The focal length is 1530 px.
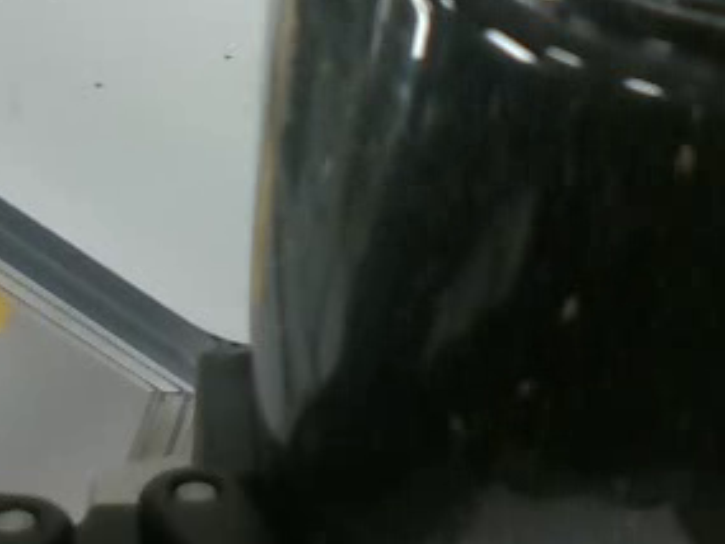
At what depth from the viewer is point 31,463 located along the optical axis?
130.9cm

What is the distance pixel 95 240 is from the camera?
0.756 meters

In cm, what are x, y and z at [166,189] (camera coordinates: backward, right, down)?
(-66.8, -8.5, -3.6)

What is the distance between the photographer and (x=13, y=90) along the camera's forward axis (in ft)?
2.047

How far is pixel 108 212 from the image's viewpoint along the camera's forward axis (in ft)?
2.348

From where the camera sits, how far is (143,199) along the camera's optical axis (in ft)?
2.258

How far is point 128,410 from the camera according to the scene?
1.191m

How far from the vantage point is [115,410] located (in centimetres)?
122.0

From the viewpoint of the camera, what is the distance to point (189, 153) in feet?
2.060

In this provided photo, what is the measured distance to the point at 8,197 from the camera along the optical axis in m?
0.739
